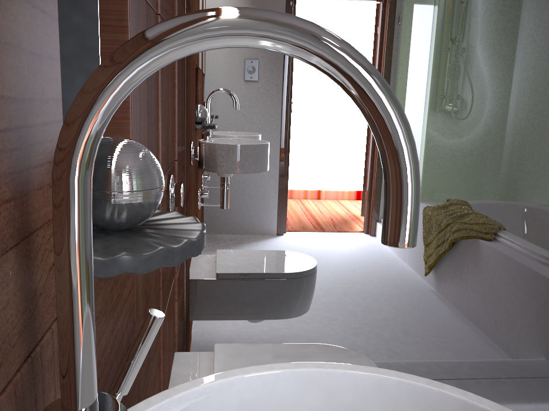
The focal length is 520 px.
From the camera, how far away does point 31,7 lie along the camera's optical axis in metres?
0.33

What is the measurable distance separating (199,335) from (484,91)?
4.11 ft

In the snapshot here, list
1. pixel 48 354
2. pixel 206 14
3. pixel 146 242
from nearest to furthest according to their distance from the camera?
1. pixel 206 14
2. pixel 48 354
3. pixel 146 242

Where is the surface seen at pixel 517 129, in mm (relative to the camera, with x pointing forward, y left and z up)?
(1746, -813, 254)

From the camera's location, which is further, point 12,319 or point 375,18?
point 375,18

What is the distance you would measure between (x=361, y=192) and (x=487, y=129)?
1.54 ft

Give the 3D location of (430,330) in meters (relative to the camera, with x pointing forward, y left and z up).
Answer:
(1.87, -0.56, -0.45)

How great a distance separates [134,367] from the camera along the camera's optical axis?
325 millimetres

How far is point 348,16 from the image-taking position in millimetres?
1615

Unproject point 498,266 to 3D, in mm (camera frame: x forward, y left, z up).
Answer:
(1844, -791, -217)

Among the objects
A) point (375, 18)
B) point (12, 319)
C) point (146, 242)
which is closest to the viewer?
point (12, 319)

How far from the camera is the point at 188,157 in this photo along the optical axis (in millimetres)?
1656

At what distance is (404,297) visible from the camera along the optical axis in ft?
6.01

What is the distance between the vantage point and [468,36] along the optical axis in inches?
65.6

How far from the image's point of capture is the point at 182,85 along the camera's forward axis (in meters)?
1.49

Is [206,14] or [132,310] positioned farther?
[132,310]

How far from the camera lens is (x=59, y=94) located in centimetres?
39

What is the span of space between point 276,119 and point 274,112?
0.03 meters

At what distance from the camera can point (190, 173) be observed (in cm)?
167

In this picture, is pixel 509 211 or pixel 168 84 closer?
pixel 168 84

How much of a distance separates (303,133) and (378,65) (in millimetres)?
318

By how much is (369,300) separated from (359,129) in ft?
1.96
